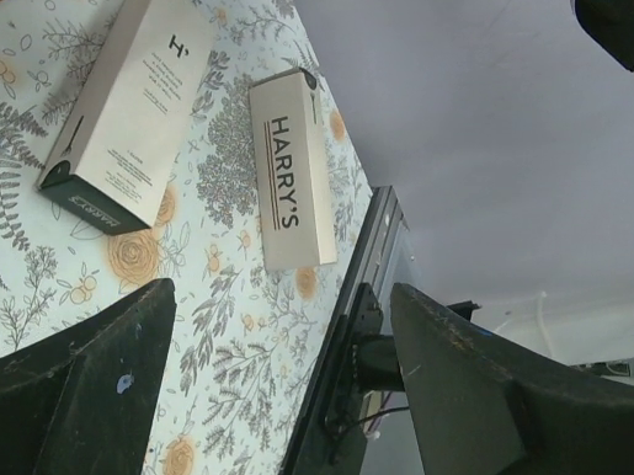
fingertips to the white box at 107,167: 5.8 in
